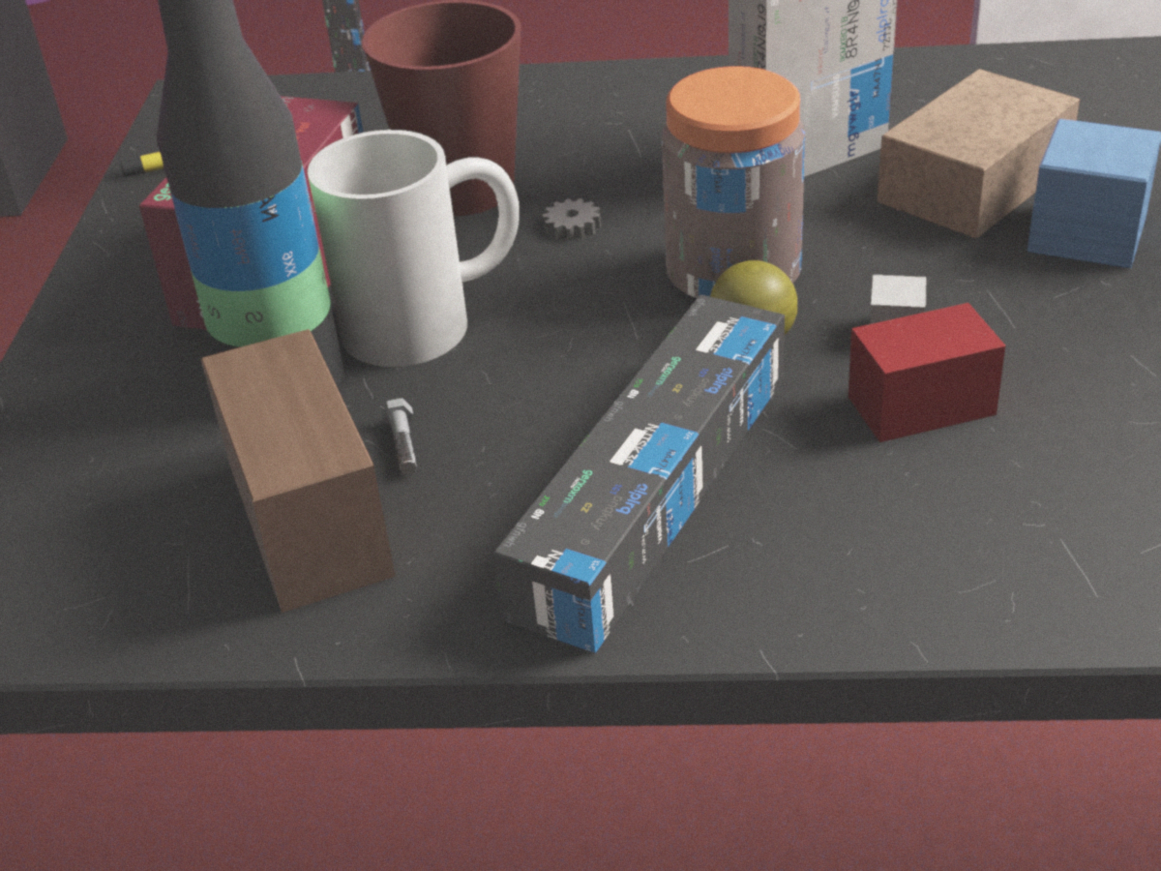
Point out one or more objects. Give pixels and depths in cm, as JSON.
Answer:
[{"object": "cup", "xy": [455, 93], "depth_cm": 82.0}, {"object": "box", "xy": [970, 152], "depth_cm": 81.2}]

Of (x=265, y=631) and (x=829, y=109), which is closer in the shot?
(x=265, y=631)

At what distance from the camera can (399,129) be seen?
2.784 feet

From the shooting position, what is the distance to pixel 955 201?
2.695 ft

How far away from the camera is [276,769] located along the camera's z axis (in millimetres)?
1662

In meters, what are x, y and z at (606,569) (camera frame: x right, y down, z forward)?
(0.010, 0.052, 0.598)

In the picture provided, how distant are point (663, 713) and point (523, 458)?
0.150 metres

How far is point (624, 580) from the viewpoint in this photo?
61.8 centimetres

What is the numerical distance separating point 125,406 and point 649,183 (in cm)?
32.4

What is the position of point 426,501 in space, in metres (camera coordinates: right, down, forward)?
(-0.069, 0.030, 0.689)

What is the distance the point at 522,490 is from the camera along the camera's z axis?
69.1cm

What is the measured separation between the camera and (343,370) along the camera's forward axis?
30.34 inches

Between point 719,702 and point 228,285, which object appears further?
point 228,285

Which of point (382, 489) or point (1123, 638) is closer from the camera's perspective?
point (1123, 638)

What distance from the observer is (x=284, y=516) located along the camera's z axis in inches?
24.05

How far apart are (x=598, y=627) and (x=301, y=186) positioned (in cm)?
24.7

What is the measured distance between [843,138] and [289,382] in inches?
15.19

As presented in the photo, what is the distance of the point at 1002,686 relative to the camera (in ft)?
1.949
